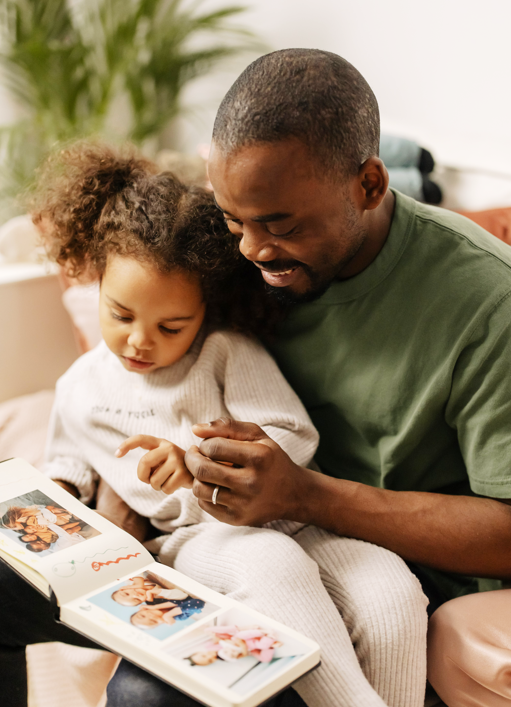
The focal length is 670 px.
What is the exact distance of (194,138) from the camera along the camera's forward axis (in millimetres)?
2962

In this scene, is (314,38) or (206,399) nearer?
(206,399)

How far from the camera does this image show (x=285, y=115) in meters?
0.80

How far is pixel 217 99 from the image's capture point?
2.75m

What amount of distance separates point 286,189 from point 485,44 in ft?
3.36

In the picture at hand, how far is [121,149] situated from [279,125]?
1.60 ft

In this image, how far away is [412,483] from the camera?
3.46ft

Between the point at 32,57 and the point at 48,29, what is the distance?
244 mm

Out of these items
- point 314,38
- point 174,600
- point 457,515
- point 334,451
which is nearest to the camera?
point 174,600

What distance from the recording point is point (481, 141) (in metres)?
1.61

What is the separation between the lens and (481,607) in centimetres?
86

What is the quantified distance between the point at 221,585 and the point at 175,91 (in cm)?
221

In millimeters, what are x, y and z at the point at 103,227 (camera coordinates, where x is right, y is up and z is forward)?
(-244, 203, 1081)

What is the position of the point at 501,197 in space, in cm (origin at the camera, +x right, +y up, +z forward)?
(57, 36, 157)

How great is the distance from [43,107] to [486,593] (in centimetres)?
239

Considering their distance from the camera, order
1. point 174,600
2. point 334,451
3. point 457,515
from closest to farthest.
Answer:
point 174,600, point 457,515, point 334,451

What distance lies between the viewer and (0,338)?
1729 mm

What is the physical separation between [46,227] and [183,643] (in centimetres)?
81

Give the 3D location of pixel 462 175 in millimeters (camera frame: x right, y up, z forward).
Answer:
(509, 438, 1649)

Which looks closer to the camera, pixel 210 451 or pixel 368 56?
pixel 210 451

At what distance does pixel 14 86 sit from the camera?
283cm

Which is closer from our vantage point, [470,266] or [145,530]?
[470,266]

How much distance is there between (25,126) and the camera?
2604 millimetres
